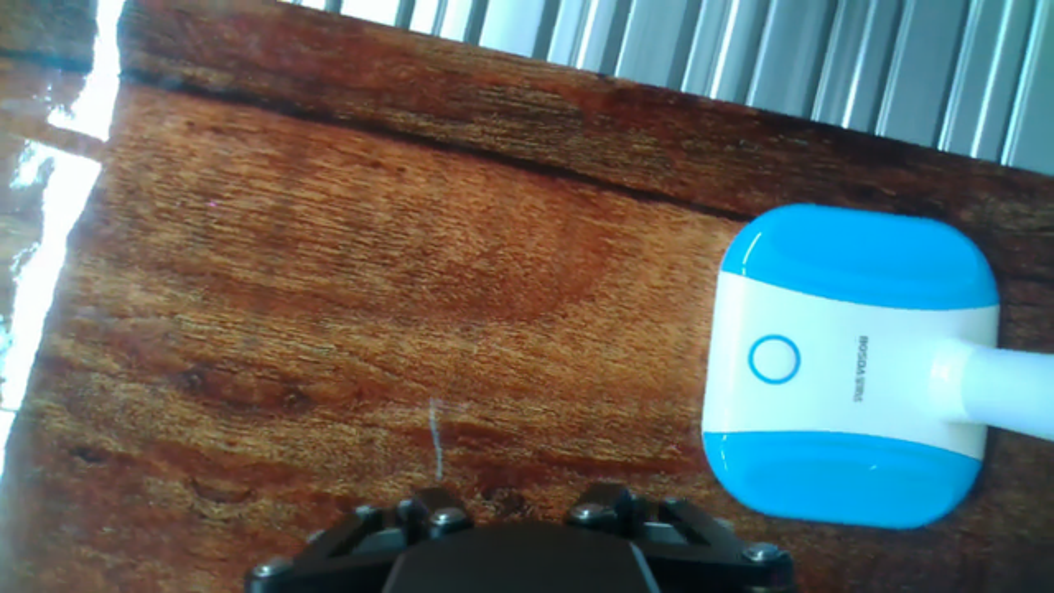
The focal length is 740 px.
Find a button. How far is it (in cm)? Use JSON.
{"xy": [774, 359], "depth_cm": 40.2}
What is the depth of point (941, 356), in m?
0.40
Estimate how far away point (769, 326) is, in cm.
40.4
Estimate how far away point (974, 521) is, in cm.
43.9
